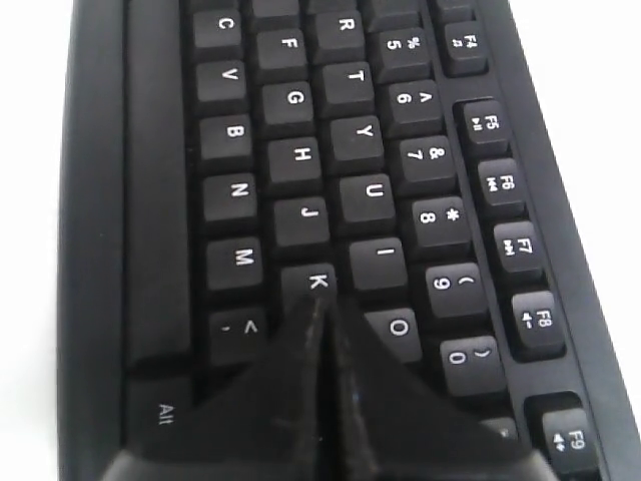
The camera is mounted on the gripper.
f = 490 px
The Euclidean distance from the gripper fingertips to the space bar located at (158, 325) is 4.3 centimeters.
